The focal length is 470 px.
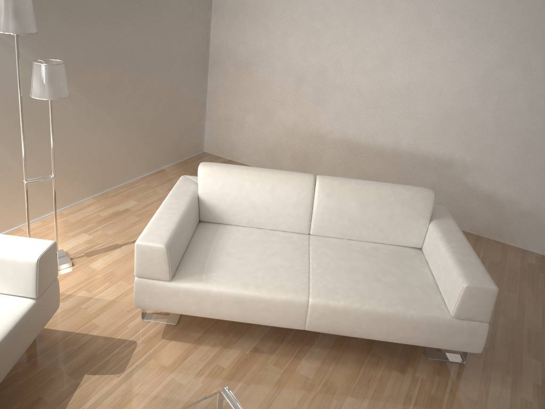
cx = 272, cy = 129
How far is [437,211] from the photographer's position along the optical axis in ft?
9.64

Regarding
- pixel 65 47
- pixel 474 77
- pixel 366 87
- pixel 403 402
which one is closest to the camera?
pixel 403 402

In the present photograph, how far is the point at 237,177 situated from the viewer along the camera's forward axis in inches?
113

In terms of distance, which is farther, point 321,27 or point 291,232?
point 321,27

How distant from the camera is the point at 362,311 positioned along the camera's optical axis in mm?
2291

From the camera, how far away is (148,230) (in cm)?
238

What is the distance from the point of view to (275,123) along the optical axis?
4.68 metres

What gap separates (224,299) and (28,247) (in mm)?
948

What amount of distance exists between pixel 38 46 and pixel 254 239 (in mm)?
1968

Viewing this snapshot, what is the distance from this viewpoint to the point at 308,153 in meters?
4.57

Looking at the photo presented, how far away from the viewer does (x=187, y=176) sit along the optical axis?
3099mm

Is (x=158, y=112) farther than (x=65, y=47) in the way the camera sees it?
Yes

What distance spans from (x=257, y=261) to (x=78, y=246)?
143cm

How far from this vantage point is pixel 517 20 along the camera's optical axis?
11.4ft

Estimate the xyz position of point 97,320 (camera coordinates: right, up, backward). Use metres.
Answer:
(-0.95, -1.04, -2.54)

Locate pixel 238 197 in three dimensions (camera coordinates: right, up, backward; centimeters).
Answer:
(-21, -42, -286)

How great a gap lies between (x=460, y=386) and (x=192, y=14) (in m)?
3.67

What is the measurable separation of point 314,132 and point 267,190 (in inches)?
68.1

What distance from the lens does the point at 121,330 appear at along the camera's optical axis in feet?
8.18

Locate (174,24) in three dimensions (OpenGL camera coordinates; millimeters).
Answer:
(-906, 974, -4323)

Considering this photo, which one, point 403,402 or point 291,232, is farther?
point 291,232

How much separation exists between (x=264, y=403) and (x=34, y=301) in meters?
1.14

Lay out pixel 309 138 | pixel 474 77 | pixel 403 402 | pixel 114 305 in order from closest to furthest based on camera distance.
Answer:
pixel 403 402 → pixel 114 305 → pixel 474 77 → pixel 309 138
